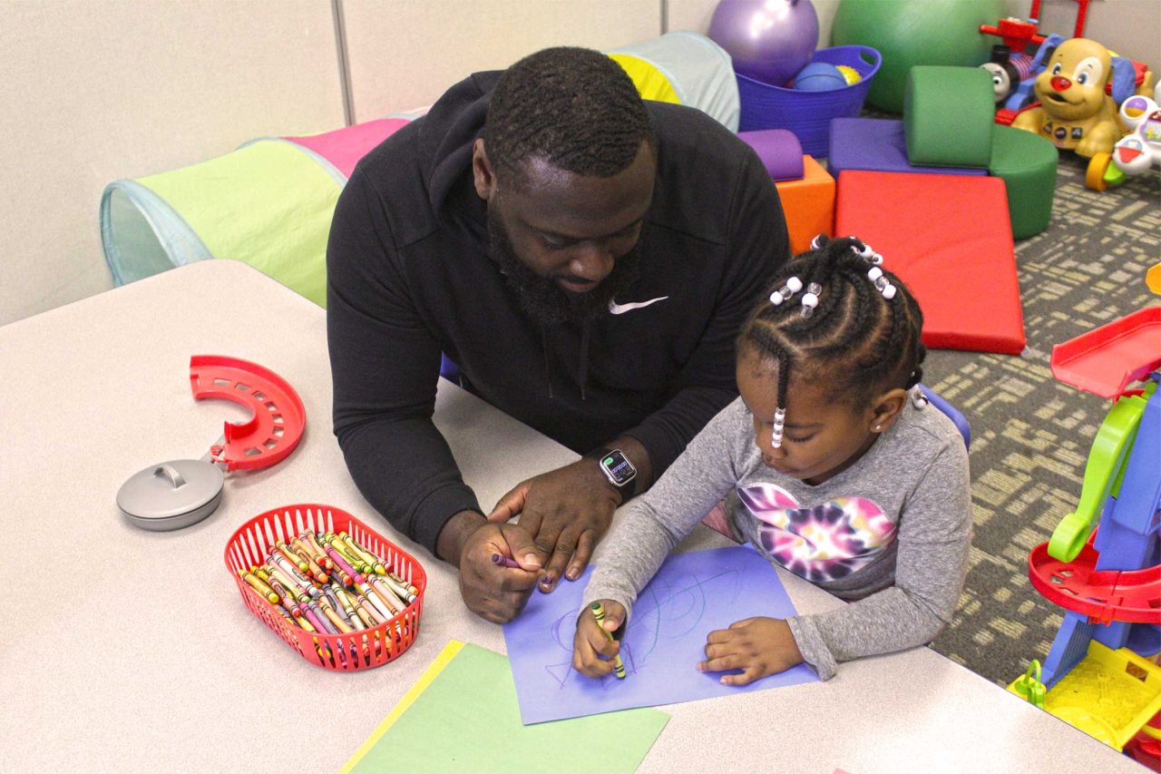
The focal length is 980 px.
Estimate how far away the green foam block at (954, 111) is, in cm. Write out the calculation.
Endpoints: (948, 66), (948, 167)
Actual span ≈ 31.0 cm
Span in pixels = 167 − 66 = 101 px
Depth = focal length × actual span / span in pixels = 980 × 31.0 / 101 = 300.8 cm
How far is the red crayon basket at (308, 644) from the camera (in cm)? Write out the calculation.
Endpoints: (227, 569), (424, 569)
Actual span ≈ 19.9 cm
Span in pixels = 424 − 227 = 197 px
Depth = focal length × actual span / span in pixels = 980 × 19.9 / 197 = 99.0 cm
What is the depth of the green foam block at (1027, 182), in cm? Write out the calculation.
Endpoints: (1026, 130), (1016, 240)
Actual span ≈ 34.8 cm
Span in pixels = √((1026 − 1016)² + (240 − 130)²) = 110 px
Depth = focal length × actual span / span in pixels = 980 × 34.8 / 110 = 310.0 cm
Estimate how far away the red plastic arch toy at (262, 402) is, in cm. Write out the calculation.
Endpoints: (238, 358), (238, 472)
Actual span ≈ 14.8 cm
Span in pixels = 472 − 358 = 114 px
Depth = focal length × actual span / span in pixels = 980 × 14.8 / 114 = 127.2 cm
